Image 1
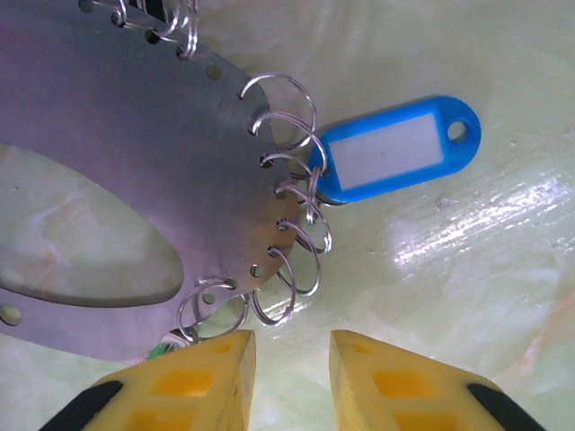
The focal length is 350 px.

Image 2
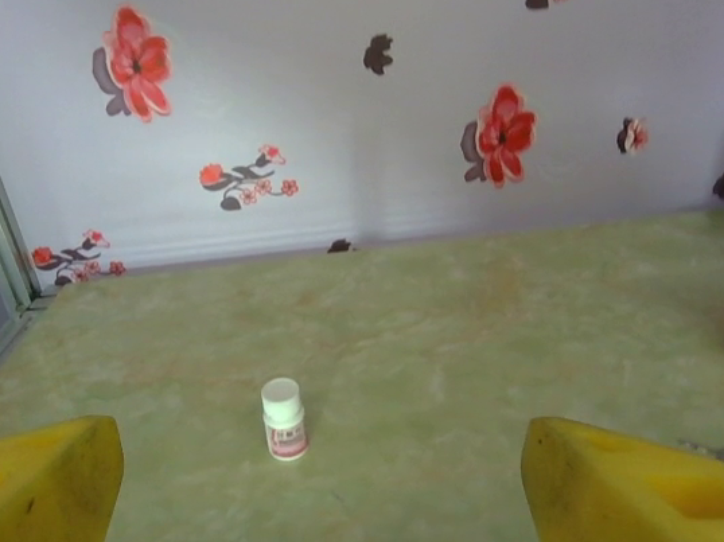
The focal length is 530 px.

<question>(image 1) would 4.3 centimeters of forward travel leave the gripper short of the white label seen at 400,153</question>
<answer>no</answer>
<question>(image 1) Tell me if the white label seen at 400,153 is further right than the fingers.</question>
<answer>yes</answer>
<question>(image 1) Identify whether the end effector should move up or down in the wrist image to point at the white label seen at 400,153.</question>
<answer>The answer is up.</answer>
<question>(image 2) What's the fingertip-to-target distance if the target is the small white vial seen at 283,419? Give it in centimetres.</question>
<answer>Estimated at 26.5 centimeters.</answer>
